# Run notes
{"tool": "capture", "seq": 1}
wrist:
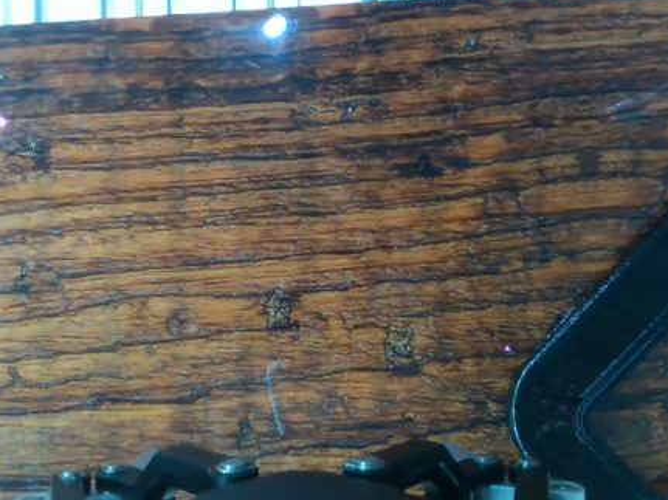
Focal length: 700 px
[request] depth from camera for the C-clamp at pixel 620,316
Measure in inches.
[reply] 16.5 in
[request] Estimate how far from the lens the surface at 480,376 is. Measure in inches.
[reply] 16.8 in
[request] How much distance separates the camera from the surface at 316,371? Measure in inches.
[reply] 16.7 in
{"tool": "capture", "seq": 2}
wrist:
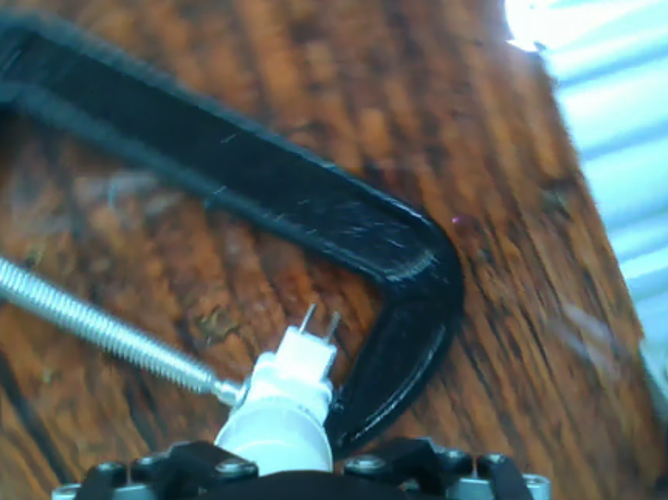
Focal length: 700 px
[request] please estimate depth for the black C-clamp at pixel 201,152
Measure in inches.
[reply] 13.9 in
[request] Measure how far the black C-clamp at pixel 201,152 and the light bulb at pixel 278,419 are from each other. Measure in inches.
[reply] 6.2 in
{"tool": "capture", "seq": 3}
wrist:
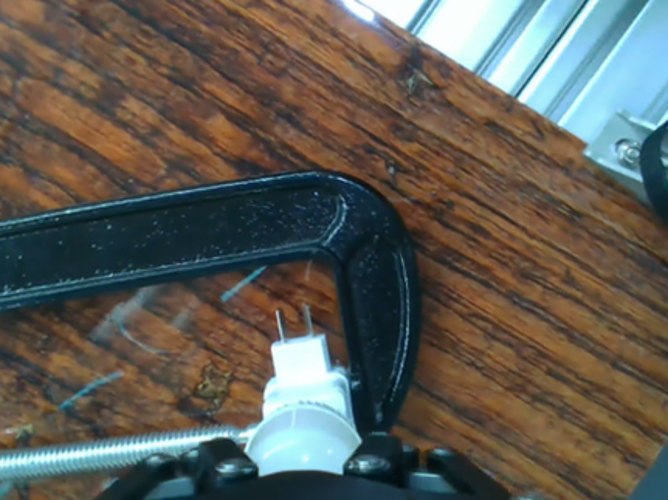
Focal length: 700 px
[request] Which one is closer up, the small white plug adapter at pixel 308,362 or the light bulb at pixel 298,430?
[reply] The light bulb
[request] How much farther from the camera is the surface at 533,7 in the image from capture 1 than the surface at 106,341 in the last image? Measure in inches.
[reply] 2.6 in
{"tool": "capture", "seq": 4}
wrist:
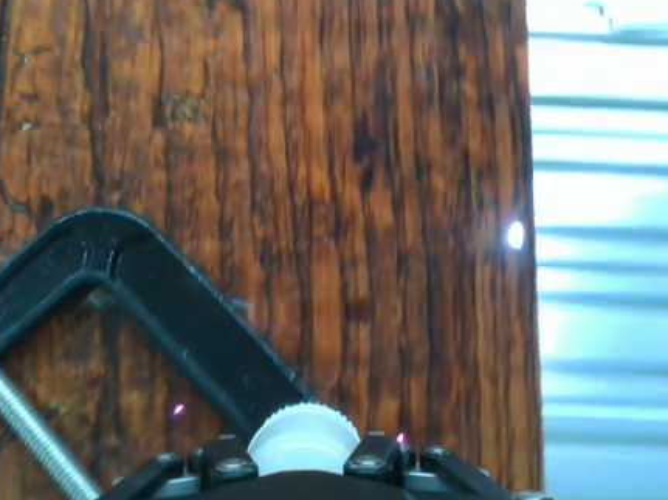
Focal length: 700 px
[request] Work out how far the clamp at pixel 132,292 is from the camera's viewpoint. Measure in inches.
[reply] 15.5 in
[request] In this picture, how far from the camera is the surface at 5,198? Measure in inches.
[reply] 15.9 in
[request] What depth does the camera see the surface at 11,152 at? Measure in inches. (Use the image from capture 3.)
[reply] 14.2 in
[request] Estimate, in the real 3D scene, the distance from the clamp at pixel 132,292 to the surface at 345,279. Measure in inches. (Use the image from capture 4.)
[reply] 4.8 in
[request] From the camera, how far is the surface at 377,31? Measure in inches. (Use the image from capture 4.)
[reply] 16.8 in
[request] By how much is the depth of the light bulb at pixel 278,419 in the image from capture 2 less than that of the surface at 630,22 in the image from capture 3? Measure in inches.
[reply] 4.1 in
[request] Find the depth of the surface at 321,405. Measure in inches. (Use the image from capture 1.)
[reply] 16.7 in
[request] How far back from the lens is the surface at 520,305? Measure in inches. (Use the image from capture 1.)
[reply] 16.9 in
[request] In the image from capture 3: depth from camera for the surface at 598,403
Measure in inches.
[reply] 14.3 in
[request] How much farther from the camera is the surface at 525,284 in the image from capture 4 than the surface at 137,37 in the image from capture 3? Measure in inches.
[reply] 2.6 in
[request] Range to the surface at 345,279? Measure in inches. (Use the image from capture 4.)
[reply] 16.3 in
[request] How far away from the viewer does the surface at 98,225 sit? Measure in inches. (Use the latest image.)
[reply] 15.5 in
